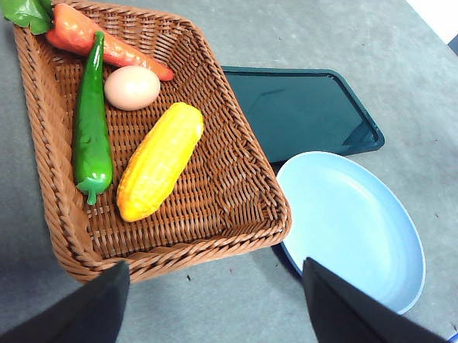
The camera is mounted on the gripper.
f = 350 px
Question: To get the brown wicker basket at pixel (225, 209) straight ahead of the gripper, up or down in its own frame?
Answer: Down.

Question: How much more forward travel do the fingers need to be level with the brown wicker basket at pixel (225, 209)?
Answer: ~21.8 centimetres.

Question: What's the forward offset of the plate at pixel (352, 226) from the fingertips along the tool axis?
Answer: ~28.2 centimetres.

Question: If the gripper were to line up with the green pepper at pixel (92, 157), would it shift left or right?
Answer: Left.

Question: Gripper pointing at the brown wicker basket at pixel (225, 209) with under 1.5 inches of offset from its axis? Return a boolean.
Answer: False

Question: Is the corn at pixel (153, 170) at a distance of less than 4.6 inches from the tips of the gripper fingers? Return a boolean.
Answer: False

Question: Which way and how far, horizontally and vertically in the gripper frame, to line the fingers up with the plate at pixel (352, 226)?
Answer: 16.6 centimetres right; 12.8 centimetres down.

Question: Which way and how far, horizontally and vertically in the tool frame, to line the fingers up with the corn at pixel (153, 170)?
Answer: 5.5 centimetres left; 2.2 centimetres down.

